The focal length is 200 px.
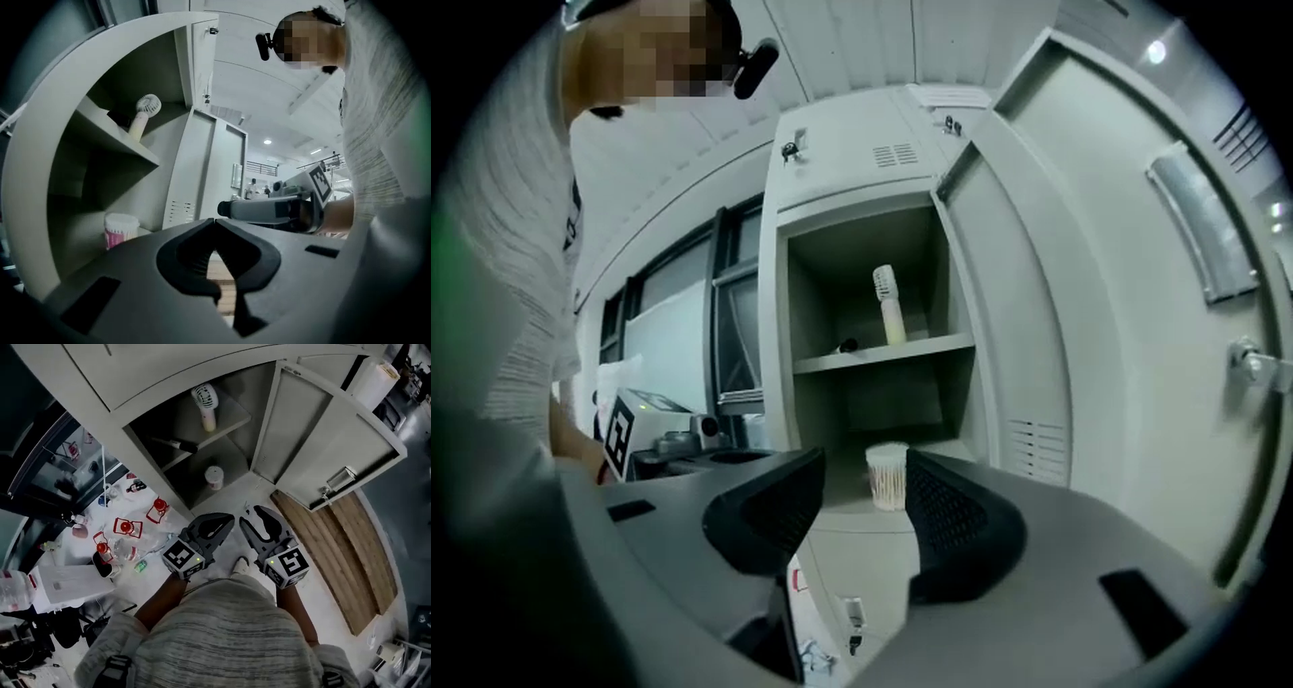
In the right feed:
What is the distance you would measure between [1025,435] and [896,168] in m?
0.406

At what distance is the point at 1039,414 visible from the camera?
0.515 feet

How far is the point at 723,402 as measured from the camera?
105.6 cm

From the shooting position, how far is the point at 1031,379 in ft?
0.546

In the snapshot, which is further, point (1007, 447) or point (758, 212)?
point (758, 212)

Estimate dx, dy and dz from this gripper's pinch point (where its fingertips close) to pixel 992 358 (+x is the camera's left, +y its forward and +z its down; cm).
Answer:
(-15.4, 10.2, -4.3)

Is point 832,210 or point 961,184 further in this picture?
point 832,210

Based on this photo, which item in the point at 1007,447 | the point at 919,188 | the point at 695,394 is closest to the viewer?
the point at 1007,447

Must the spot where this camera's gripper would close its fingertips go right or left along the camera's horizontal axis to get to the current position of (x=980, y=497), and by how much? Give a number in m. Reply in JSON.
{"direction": "right", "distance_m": 0.043}

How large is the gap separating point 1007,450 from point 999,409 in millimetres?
52

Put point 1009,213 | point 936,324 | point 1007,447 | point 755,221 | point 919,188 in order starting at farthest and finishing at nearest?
point 755,221
point 936,324
point 919,188
point 1007,447
point 1009,213

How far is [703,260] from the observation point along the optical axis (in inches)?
45.49

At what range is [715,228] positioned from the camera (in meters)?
1.160

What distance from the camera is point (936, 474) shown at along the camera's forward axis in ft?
0.233

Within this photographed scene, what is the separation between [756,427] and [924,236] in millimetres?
1272

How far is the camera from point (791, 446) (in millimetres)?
237

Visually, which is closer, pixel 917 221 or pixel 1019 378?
pixel 1019 378

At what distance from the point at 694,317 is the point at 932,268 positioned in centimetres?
144.2

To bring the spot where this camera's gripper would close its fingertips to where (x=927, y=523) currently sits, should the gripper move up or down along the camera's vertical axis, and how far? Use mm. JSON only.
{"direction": "down", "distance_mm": 28}

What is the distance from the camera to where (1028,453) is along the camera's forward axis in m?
0.168

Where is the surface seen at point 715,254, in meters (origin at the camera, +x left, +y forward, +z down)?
(1.005, 1.138, -0.653)

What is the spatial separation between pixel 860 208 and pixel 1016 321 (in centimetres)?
25.8

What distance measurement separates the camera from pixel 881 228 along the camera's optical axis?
34.8 cm

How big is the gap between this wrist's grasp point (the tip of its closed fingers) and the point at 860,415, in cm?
54.0

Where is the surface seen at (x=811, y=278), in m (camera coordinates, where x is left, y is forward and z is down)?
(0.121, 0.458, -0.168)

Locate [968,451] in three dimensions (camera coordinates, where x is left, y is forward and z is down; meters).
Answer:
(-0.208, 0.347, 0.202)

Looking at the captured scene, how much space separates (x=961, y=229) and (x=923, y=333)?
0.396 m
